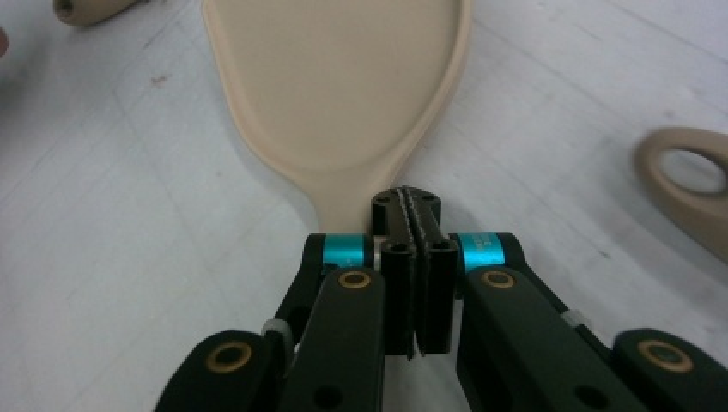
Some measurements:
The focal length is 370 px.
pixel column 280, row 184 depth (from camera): 13.3 centimetres
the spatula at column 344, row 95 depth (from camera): 11.3 centimetres
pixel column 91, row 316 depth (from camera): 15.0 centimetres
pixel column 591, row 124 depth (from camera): 10.1 centimetres
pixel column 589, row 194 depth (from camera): 9.6 centimetres
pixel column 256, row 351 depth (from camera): 5.3 centimetres
